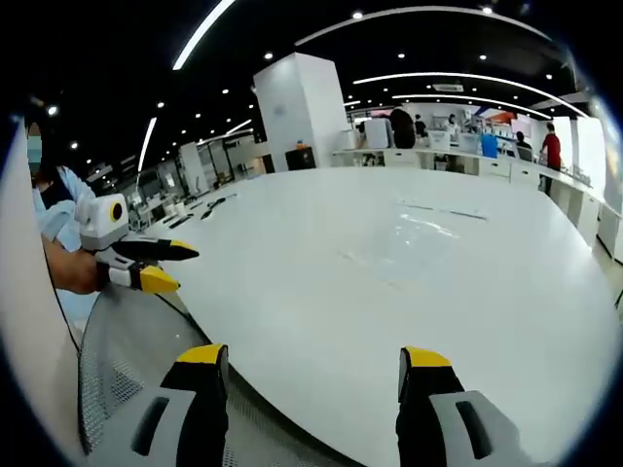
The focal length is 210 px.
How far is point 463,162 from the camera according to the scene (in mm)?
3528

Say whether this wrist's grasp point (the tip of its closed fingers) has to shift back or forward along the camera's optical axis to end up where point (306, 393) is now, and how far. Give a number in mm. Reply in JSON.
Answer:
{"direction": "forward", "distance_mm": 51}

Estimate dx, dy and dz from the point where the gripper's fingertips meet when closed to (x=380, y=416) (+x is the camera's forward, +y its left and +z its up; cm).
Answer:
(1.1, -5.3, -10.3)

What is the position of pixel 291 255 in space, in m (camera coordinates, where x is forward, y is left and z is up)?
(0.429, 0.044, -0.012)

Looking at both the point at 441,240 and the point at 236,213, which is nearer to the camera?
the point at 441,240

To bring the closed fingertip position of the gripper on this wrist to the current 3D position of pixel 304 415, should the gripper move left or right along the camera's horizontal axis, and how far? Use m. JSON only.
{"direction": "left", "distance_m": 0.019}

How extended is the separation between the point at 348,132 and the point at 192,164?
16.399ft

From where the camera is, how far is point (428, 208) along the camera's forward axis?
506 mm

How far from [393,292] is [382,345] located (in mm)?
93

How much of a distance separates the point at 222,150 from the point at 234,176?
40.15 inches

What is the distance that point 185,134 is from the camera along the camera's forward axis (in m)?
4.61

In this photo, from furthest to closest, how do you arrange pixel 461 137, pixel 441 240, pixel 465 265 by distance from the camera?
1. pixel 461 137
2. pixel 441 240
3. pixel 465 265

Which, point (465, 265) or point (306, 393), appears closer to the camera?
point (306, 393)

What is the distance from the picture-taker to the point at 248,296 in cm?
33.7

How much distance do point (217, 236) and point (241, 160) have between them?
6196 millimetres

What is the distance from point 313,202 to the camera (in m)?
0.71

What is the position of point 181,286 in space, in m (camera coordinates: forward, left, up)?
(0.403, 0.303, -0.086)

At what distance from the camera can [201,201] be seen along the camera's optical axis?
1369 millimetres

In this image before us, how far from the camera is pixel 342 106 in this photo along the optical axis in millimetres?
2901

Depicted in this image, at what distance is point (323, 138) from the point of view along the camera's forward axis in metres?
2.76

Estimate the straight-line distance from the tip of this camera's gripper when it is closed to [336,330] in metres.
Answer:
0.13

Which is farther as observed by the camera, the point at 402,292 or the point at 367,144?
the point at 367,144

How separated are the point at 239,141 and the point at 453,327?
6913 millimetres

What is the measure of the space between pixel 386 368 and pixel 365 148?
9.183ft

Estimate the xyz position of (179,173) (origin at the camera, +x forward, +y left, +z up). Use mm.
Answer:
(5019, 4054, 2324)

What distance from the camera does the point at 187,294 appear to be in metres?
0.37

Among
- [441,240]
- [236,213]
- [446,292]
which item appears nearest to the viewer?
[446,292]
